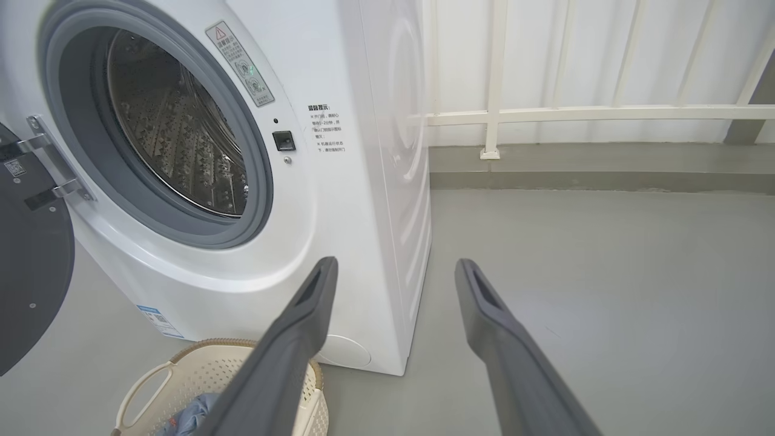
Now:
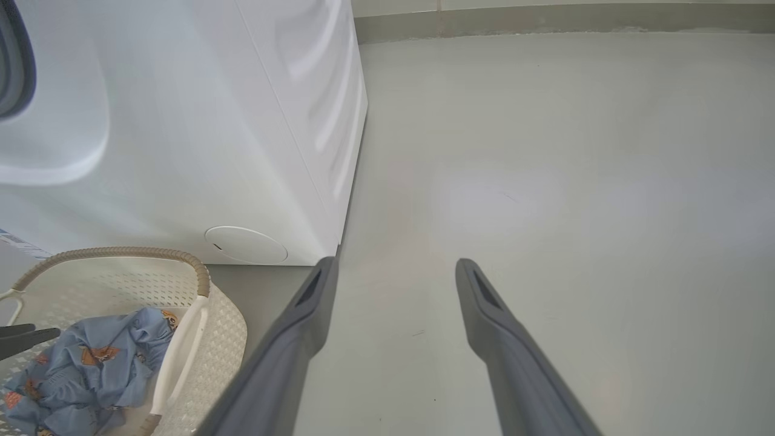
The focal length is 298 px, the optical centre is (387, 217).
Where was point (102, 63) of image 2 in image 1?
[315, 238]
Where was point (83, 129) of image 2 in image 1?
[272, 262]
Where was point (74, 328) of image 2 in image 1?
[197, 399]
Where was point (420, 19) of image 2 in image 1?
[474, 175]
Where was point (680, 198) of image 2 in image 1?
[708, 348]
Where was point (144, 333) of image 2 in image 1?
hidden
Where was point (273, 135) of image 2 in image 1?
[391, 280]
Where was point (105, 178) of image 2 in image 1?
[269, 292]
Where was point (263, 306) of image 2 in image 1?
[342, 405]
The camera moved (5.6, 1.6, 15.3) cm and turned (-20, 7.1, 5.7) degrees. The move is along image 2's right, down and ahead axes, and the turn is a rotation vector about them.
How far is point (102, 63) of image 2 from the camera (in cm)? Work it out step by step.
Match in image 1: (315, 238)
Lens distortion: too large to triangulate
Estimated depth: about 18.7 cm
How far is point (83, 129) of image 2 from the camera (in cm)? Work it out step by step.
Match in image 1: (272, 262)
Lens distortion: too large to triangulate
Estimated depth: about 25.6 cm
